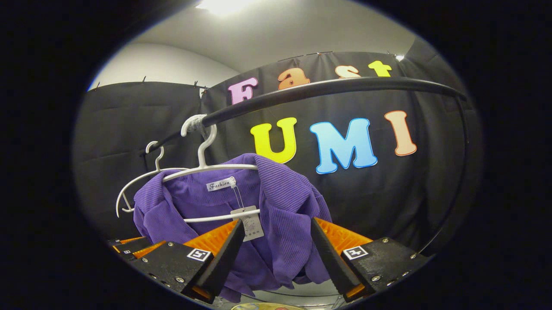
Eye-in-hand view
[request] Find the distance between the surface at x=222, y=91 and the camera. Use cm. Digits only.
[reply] 120.7
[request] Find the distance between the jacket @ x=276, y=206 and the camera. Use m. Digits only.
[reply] 0.207
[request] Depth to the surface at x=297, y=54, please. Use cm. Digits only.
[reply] 197.4
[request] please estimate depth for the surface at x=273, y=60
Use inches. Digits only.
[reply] 86.4
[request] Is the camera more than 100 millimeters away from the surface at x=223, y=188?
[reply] Yes.
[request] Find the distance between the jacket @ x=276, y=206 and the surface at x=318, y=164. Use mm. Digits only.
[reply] 667
